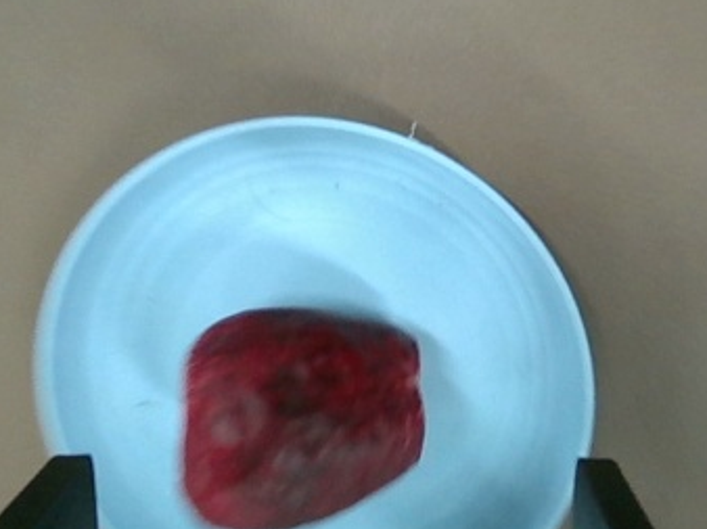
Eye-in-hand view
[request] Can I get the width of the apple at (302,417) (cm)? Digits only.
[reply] 7.5
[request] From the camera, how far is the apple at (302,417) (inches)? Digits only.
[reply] 9.3
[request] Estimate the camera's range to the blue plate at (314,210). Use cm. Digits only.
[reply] 29.0
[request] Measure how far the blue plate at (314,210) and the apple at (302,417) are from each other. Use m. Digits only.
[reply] 0.080
